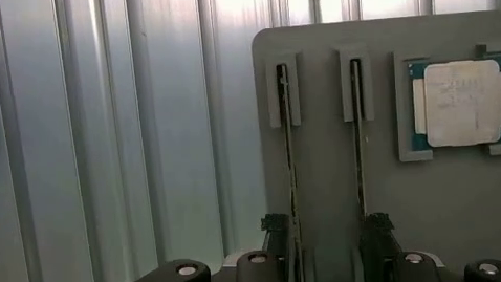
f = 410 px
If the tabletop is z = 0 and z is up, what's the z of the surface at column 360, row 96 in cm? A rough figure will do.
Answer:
3 cm
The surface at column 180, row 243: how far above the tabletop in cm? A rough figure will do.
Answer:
0 cm
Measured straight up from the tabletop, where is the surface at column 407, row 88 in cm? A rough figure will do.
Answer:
2 cm
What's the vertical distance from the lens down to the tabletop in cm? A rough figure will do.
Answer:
23 cm
